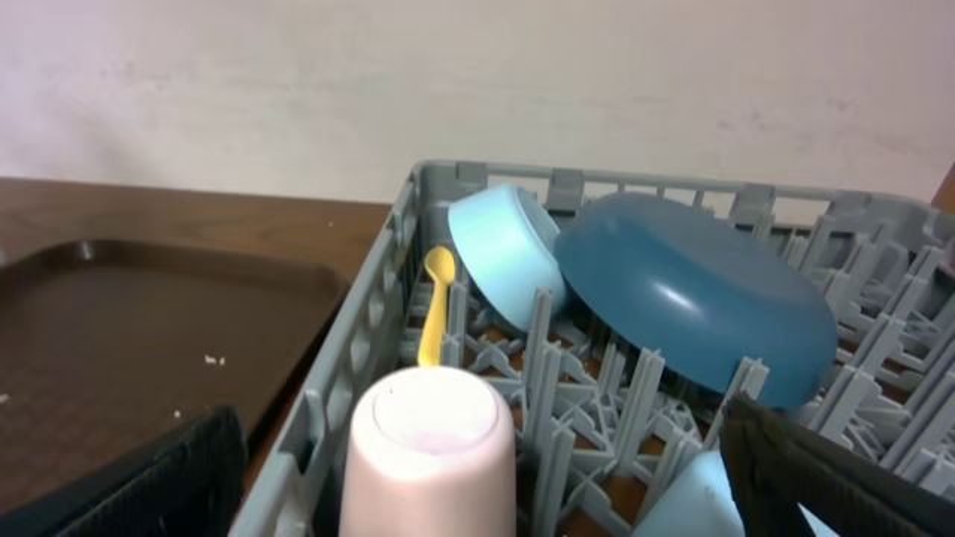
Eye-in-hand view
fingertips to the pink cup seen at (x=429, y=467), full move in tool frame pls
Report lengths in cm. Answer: left: 1.4 cm / down: 4.8 cm / forward: 3.8 cm
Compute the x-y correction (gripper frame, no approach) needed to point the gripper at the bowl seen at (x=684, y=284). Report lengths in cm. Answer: right: 12.1 cm / down: 5.5 cm
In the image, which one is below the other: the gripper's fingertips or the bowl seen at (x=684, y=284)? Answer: the gripper's fingertips
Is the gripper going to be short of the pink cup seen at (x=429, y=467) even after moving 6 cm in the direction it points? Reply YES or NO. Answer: NO
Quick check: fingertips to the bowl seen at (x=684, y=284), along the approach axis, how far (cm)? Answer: 18.0 cm
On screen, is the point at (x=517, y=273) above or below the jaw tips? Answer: above
